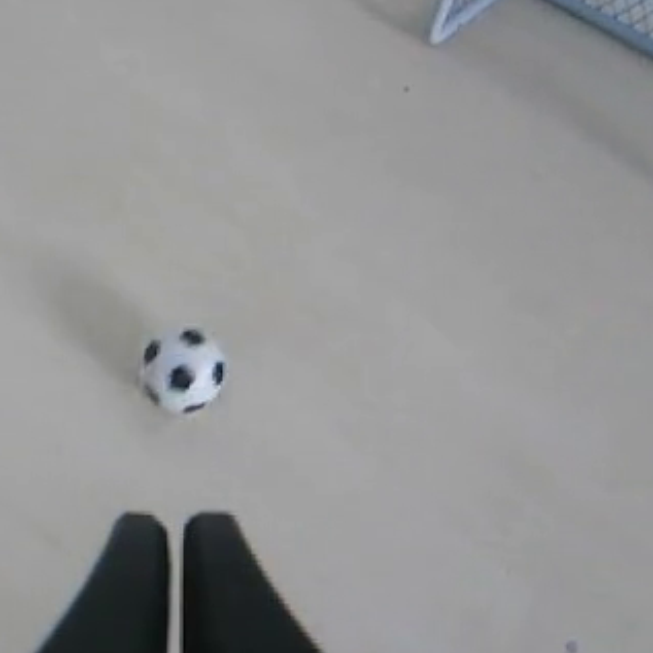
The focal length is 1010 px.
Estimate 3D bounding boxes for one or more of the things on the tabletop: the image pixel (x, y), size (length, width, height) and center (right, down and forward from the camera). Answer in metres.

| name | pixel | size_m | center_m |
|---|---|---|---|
| black and white ball | [182, 371] | [0.035, 0.030, 0.020] | [-0.062, 0.020, 0.432] |

